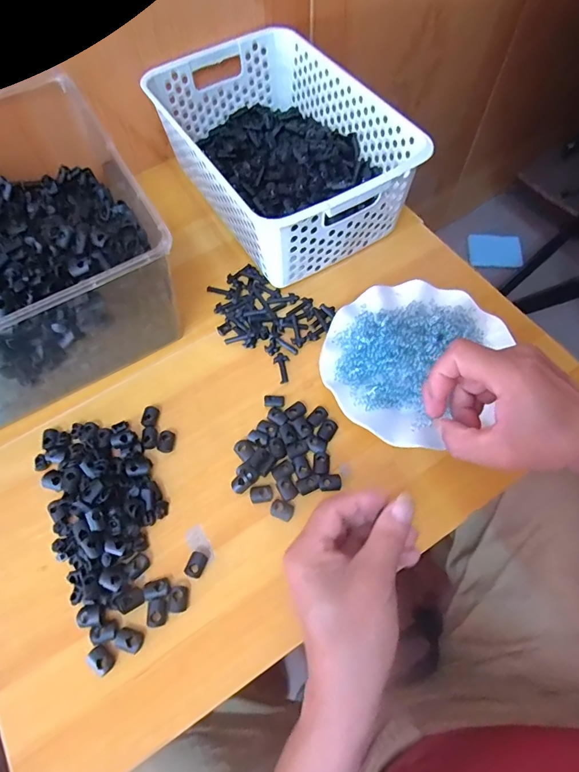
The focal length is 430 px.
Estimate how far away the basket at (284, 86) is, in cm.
51.4
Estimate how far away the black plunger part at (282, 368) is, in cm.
44.9
